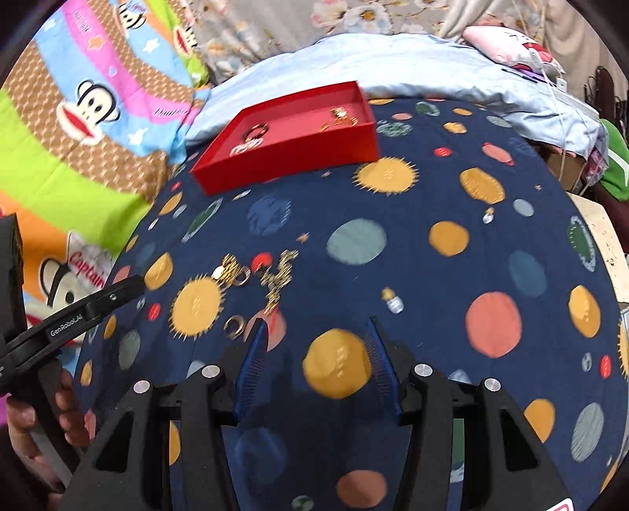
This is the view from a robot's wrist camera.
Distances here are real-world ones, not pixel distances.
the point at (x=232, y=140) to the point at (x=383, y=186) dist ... 297 millimetres.
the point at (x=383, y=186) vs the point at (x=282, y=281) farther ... The point at (x=383, y=186).
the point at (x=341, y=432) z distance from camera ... 125 millimetres.
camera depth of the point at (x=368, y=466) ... 107 millimetres.
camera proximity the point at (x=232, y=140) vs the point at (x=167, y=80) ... The point at (x=232, y=140).
